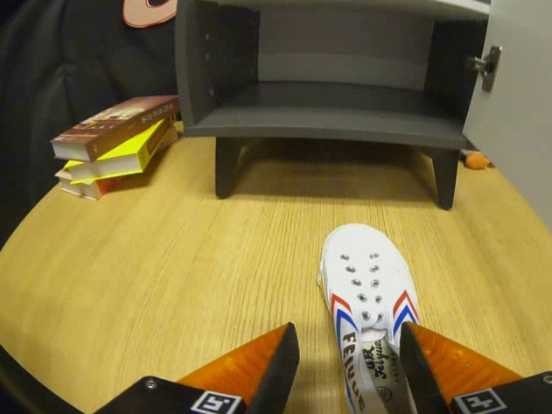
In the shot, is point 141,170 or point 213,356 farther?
point 141,170

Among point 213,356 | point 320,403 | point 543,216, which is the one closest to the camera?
point 543,216

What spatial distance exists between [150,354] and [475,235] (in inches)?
16.95

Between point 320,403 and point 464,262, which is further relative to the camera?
point 464,262

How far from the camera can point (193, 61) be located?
28.8 cm

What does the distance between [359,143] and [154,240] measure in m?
0.439

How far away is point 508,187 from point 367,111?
34.4cm

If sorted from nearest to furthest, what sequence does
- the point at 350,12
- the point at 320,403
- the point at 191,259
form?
the point at 320,403 → the point at 191,259 → the point at 350,12

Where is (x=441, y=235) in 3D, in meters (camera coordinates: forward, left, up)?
(0.337, -0.219, -0.044)

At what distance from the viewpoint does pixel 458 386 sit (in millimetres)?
66

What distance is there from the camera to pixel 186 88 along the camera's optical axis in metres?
0.297

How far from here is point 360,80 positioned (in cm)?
49.7

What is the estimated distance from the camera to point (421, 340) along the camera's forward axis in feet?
0.358

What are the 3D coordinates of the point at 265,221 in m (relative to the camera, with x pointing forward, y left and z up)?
(0.372, 0.014, -0.022)

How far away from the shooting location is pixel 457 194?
406mm

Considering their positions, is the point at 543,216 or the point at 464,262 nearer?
the point at 543,216

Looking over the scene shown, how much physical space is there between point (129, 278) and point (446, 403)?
32.9 cm

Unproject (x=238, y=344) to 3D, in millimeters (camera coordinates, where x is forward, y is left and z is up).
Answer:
(234, 42, -141)

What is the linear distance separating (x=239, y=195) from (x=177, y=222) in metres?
0.102

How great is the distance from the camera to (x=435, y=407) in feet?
0.204

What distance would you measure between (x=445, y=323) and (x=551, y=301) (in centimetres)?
16.6

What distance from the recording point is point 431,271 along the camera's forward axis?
0.287m

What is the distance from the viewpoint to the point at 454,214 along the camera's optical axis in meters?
0.368
